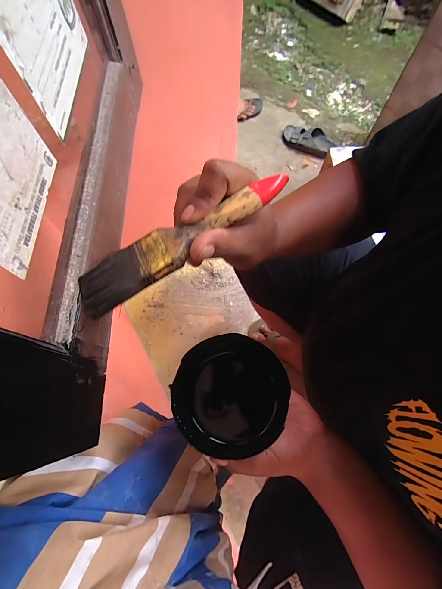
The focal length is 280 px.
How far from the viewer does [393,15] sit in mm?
1326

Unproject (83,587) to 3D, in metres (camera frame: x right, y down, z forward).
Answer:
(-0.085, 0.181, 0.171)

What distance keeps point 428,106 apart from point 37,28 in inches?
13.93

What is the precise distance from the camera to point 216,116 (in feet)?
1.745

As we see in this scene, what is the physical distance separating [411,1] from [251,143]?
3.434 feet

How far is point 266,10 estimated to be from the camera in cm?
151.4

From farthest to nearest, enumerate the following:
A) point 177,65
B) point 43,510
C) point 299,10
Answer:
point 299,10 → point 177,65 → point 43,510

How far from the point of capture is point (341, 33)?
136.5cm

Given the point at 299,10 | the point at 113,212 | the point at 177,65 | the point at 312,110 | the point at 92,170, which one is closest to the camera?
the point at 92,170

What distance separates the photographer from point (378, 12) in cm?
133.7

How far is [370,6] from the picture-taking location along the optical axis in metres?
1.345

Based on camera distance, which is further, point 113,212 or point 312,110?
point 312,110

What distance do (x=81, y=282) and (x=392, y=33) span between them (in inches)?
75.76

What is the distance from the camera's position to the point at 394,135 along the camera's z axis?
1.002ft

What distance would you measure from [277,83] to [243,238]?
1479 millimetres

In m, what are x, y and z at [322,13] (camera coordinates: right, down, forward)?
(0.520, -1.438, 1.414)

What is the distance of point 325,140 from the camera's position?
1121 millimetres

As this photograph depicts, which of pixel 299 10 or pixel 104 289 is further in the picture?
pixel 299 10

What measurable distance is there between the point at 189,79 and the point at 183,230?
0.409 metres

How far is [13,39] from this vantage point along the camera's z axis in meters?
0.158

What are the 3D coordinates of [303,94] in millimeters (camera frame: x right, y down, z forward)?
(388, -948, 1305)

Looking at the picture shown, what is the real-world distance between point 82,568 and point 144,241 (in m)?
0.216

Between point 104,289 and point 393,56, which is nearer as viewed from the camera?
point 104,289
